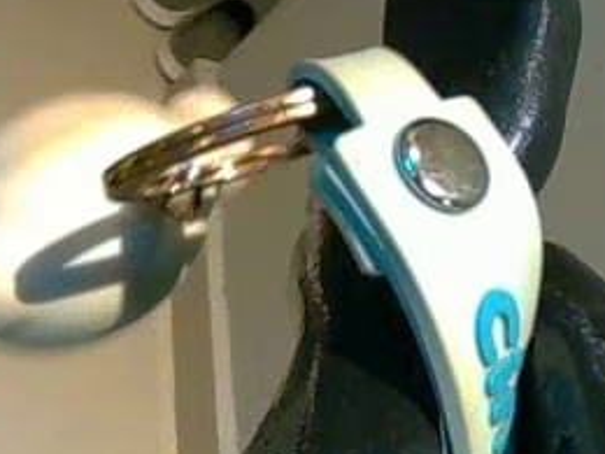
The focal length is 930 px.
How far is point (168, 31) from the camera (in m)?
1.198
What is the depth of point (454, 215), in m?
0.070
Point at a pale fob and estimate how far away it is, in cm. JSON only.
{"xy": [31, 259], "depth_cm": 8.4}
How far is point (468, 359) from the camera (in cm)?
6.6
